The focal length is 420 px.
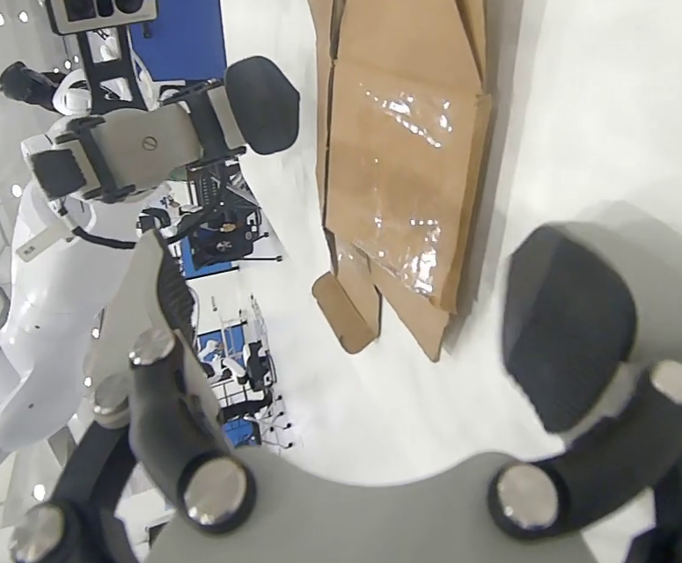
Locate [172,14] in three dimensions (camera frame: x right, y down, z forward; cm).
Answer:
(-51.6, -81.0, 118.4)

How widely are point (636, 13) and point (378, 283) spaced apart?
6.08 inches

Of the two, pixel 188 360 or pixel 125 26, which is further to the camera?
pixel 125 26

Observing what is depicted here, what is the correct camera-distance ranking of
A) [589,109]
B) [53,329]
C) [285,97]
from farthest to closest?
1. [53,329]
2. [285,97]
3. [589,109]

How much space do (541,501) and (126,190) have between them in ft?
0.850

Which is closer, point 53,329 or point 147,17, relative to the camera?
point 147,17

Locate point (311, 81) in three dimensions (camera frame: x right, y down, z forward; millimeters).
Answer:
(-18, -132, 264)

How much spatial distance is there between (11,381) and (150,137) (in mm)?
286

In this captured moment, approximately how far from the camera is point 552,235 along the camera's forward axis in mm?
89

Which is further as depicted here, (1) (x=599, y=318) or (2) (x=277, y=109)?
(2) (x=277, y=109)

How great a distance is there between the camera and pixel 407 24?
12.4 cm

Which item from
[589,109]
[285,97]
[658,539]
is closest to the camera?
[658,539]

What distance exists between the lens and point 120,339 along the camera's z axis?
0.304 feet

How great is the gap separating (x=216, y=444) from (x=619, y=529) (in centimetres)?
11.4

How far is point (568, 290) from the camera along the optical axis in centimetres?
8.2

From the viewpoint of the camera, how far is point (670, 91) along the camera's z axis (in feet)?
0.248

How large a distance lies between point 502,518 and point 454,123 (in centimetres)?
10.2

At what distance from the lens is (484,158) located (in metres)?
0.131

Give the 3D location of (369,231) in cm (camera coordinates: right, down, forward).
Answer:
(1.4, -2.2, 18.5)

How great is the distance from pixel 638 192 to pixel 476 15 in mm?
63

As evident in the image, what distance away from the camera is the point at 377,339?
0.840 ft

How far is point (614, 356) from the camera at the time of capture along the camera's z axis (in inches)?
2.87

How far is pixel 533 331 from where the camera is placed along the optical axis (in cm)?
8.9
